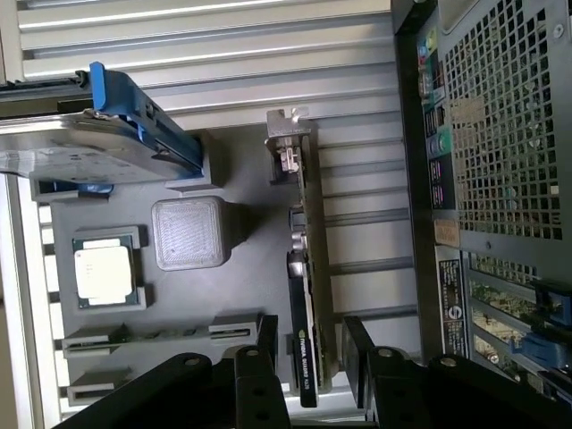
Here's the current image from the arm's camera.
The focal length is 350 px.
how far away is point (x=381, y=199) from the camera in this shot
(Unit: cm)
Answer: ~28.2 cm
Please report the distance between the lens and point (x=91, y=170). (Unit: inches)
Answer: ~8.4 in
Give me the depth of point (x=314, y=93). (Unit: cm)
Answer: ~28.1 cm
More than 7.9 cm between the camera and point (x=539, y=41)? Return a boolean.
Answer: True
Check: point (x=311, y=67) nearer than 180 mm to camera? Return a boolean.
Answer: False
